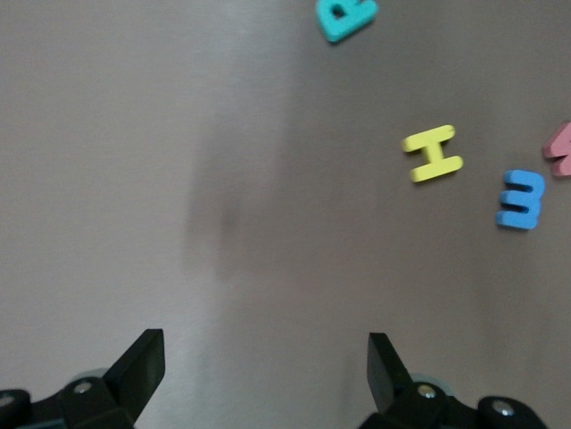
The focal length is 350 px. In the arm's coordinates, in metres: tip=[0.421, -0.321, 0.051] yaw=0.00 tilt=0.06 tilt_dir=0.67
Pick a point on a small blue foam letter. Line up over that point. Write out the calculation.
Small blue foam letter: at (342, 17)
Spot straight below the gripper: (268, 310)
Gap right in the image ≈ 0.050 m
Gap up in the image ≈ 0.181 m
Image right, in the arm's axes = (cos(yaw), sin(yaw)) = (cos(0.00), sin(0.00)) = (1.000, 0.000)
Image up, in the arm's axes = (-sin(yaw), cos(yaw)) = (0.000, 1.000)
Move = gap right · image right + gap up · image up = 0.050 · (1.000, 0.000) + 0.181 · (0.000, 1.000) = (0.050, 0.181) m
Goal = tip + move = (0.421, -0.321) + (0.050, 0.181) = (0.471, -0.140) m
Length of the move = √(0.050² + 0.181²) = 0.188 m
Lined up before the move (within 0.02 m)? 0.188 ≥ 0.02, so no
